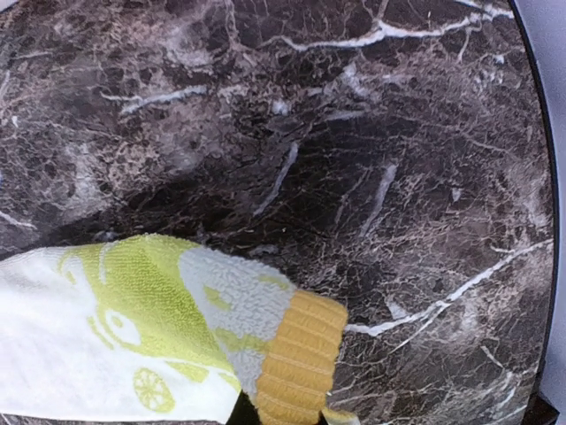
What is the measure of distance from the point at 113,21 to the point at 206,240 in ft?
0.461

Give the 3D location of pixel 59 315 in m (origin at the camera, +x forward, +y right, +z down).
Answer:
(0.141, -0.127, 0.060)

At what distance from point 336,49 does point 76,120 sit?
15.0 centimetres

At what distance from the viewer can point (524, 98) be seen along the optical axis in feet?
0.502

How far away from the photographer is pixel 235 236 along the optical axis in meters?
0.152

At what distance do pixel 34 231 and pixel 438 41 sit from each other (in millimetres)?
273

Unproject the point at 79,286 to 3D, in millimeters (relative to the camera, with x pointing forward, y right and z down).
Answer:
(133, -103, 38)

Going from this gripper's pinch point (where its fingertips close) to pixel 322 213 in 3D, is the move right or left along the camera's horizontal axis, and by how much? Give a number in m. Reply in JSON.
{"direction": "right", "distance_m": 0.024}

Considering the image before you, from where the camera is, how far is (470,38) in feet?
0.485

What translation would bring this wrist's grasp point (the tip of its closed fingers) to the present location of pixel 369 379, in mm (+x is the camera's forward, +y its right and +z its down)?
(70, 59, 52)

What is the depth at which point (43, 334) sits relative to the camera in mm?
143

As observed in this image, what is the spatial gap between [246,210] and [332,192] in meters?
0.044

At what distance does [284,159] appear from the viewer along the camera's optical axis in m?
0.150

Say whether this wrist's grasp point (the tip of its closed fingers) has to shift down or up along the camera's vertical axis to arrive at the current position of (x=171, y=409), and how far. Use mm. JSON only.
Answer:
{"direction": "down", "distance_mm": 67}

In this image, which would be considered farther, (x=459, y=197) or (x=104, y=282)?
(x=459, y=197)

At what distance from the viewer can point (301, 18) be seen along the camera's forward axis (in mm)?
143

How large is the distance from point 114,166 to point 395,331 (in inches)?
7.29

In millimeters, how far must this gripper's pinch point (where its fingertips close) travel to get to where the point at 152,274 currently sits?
66

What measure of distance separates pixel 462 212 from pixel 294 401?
14.9cm

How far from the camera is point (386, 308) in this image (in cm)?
16.0

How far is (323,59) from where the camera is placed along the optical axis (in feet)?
0.477

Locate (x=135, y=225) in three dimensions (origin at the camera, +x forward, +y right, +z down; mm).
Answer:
(149, -73, 6)

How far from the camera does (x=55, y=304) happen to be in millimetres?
139
